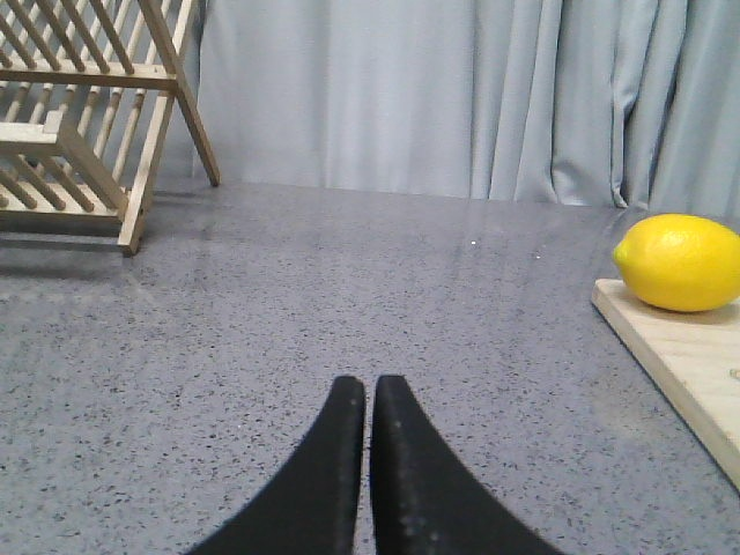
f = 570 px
- the slatted wooden rack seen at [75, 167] side relative to gripper (left/right): Left
- the slatted wooden rack axial distance ahead of gripper: 31.1 cm
